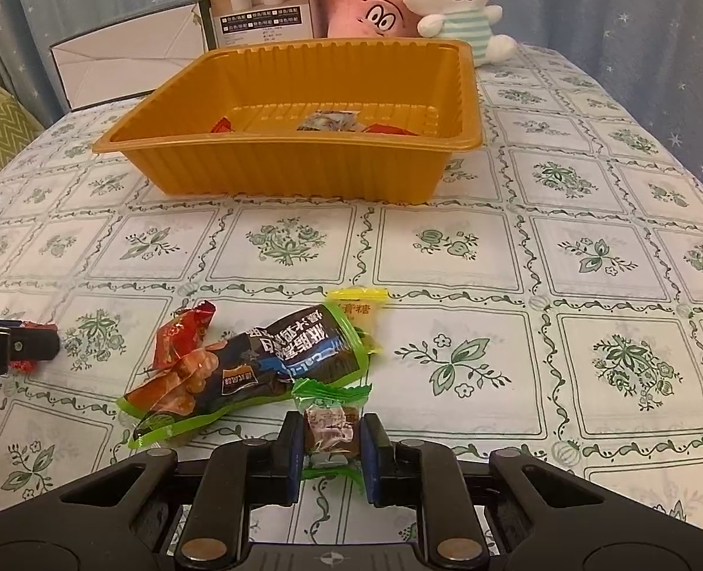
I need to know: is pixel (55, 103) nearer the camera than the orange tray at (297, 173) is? No
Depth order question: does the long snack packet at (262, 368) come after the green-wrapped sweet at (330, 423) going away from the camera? Yes
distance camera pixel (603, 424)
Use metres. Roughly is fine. Roughly 0.16 metres from the viewpoint.
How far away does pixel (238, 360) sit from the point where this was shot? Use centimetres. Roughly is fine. 17 centimetres from the camera.
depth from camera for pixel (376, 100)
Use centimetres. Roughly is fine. It's roughly 39 centimetres from the lens.
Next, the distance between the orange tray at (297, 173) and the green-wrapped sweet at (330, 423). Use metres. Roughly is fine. They're about 0.19 metres apart.
